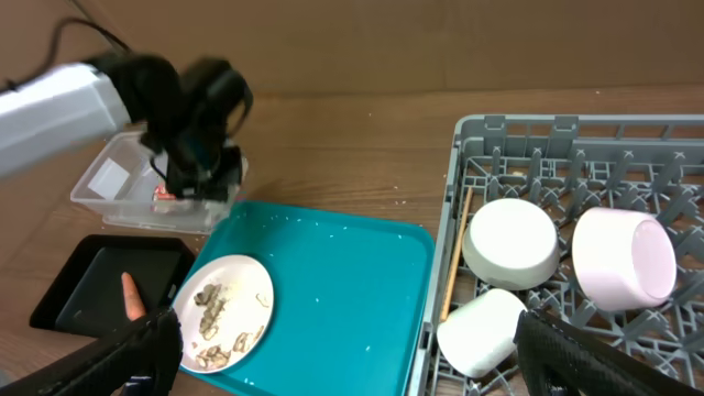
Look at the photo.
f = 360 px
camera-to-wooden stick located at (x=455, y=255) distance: 47.5cm
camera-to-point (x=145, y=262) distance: 68.9cm
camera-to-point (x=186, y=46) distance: 85.5cm
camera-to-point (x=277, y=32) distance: 74.5cm
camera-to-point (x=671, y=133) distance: 47.4cm
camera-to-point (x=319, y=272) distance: 57.5cm
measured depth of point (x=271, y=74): 84.8cm
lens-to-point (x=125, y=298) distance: 61.8cm
